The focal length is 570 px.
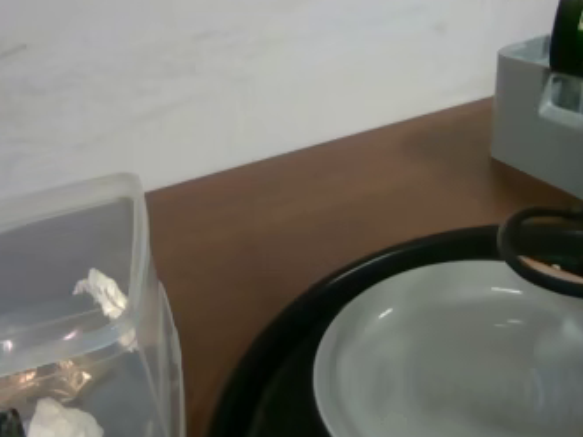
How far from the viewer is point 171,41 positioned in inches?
22.58

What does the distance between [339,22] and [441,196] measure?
233mm

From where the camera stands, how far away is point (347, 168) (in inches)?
23.67

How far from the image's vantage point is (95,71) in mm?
561

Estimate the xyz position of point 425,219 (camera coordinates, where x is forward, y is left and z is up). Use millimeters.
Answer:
(488, -115, -1)

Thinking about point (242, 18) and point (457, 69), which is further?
point (457, 69)

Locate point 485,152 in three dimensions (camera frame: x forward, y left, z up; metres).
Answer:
(0.584, -0.200, 0.068)

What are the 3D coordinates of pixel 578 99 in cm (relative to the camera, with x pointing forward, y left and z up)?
(45.9, -23.4, 9.7)

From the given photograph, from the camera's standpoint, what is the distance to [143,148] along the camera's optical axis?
60.7cm

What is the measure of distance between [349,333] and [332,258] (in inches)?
4.12

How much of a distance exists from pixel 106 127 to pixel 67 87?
2.06 inches

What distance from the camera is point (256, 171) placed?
2.062 ft

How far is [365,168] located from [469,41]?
227 millimetres

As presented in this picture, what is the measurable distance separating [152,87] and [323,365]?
36.6 centimetres

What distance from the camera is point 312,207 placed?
0.54m

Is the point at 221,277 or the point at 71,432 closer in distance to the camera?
the point at 71,432

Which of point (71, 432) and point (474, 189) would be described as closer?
point (71, 432)

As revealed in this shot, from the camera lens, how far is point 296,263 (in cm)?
46.0

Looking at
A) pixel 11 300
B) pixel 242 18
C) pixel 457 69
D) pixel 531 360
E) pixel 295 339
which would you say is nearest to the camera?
pixel 531 360

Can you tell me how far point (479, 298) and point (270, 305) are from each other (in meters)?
0.15

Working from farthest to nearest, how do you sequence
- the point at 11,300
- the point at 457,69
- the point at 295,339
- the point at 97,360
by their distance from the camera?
the point at 457,69, the point at 11,300, the point at 295,339, the point at 97,360

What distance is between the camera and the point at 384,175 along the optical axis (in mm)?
571

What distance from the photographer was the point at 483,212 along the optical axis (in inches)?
18.97
